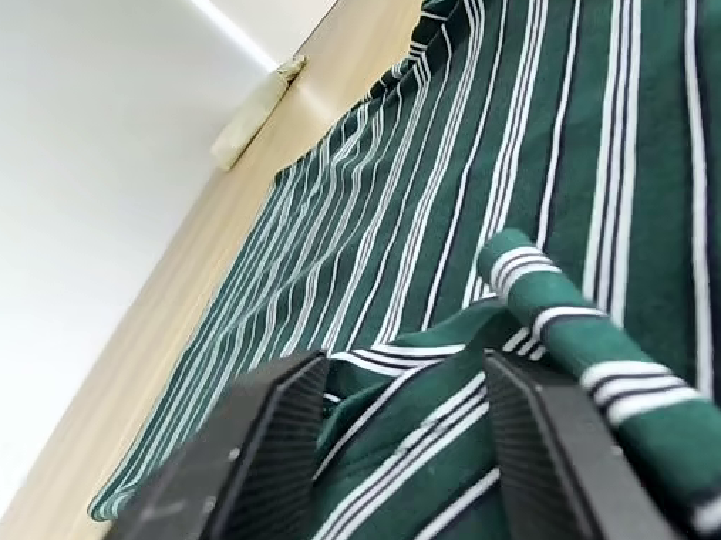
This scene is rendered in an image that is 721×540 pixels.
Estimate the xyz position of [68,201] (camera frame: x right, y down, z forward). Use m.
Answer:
(-0.423, -0.098, 0.680)

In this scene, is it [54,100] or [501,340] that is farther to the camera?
[54,100]

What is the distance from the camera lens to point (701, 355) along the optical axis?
77 millimetres

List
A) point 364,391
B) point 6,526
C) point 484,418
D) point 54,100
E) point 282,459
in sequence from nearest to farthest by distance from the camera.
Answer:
1. point 282,459
2. point 484,418
3. point 364,391
4. point 6,526
5. point 54,100

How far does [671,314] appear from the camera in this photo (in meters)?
0.085

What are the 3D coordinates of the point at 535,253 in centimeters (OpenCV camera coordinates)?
(3.9, -0.4, 9.3)

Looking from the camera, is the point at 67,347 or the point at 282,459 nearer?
the point at 282,459

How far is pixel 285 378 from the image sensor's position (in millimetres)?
76

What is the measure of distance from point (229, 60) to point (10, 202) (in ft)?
1.541

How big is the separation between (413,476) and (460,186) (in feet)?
0.373

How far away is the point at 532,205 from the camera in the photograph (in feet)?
0.436

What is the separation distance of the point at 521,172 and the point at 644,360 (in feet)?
0.312

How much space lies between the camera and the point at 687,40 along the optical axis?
12.1 cm

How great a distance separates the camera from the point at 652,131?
0.114 meters

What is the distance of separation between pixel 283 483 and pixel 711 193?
107mm

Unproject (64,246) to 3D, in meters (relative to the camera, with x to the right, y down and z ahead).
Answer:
(-0.420, -0.031, 0.659)

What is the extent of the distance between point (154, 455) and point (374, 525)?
0.231 metres

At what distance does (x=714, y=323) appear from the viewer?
7.8 centimetres

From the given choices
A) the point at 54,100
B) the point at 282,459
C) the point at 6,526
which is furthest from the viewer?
the point at 54,100

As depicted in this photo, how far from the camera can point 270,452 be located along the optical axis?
0.065 meters

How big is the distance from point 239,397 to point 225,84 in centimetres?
92.6

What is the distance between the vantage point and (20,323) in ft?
1.962

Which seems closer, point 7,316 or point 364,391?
point 364,391
